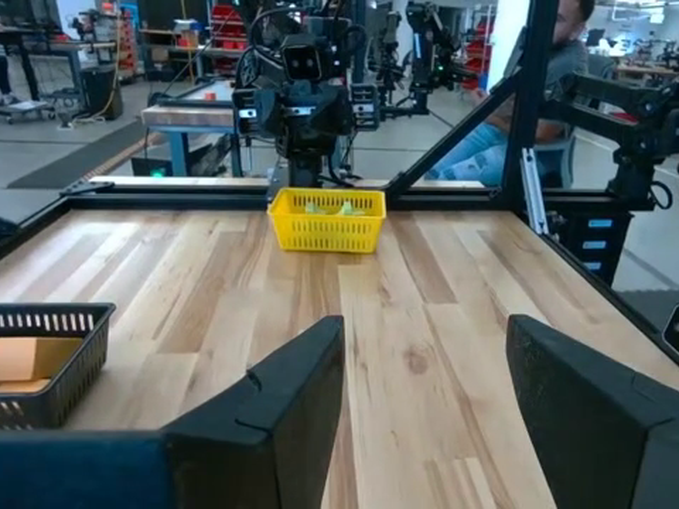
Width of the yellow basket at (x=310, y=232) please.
143 mm.
